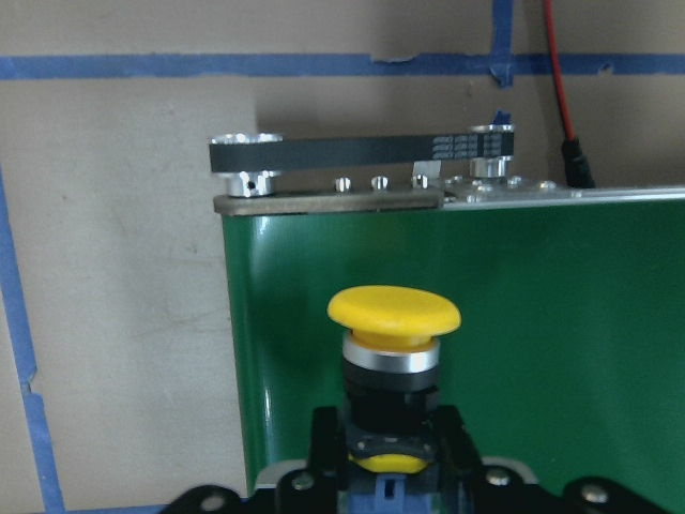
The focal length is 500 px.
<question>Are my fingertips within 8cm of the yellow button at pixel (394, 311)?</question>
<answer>yes</answer>
